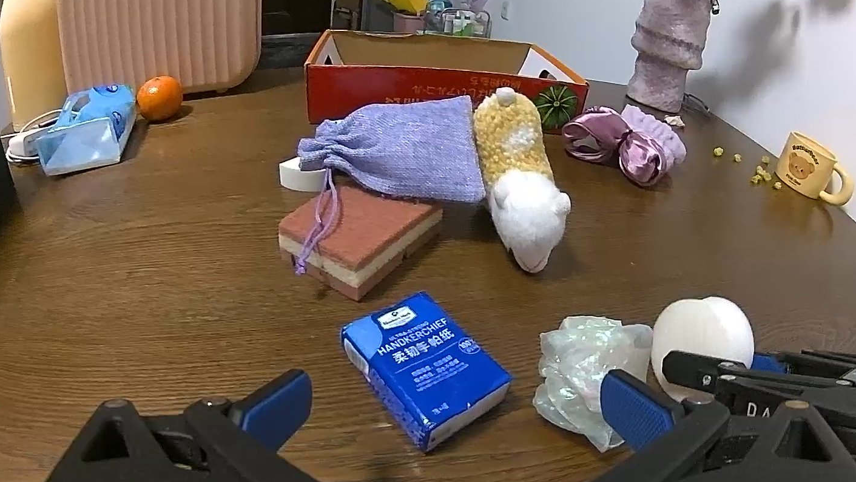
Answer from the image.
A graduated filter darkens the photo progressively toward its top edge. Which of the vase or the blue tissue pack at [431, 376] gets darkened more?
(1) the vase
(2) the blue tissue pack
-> 1
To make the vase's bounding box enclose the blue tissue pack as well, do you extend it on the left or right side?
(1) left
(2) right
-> 1
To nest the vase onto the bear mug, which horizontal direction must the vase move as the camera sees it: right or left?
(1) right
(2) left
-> 1
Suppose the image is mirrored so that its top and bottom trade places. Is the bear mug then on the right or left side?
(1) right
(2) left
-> 1
